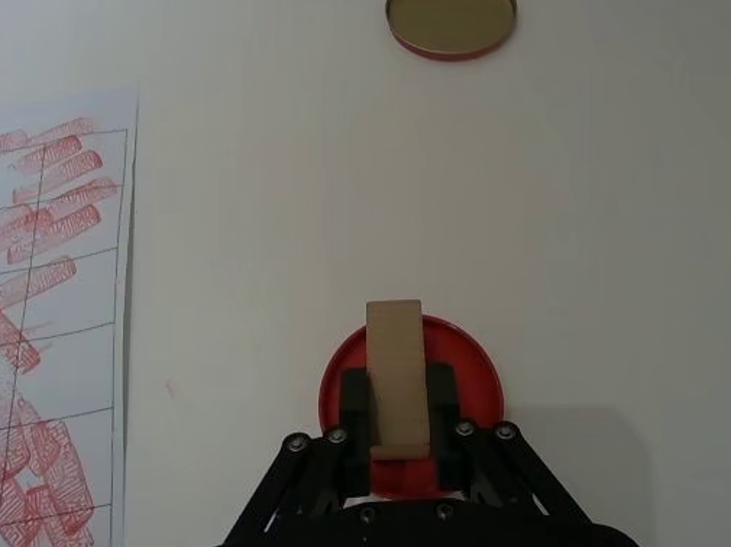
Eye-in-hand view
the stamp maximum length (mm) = 46
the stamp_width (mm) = 16
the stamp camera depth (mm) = 170
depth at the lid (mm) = 292
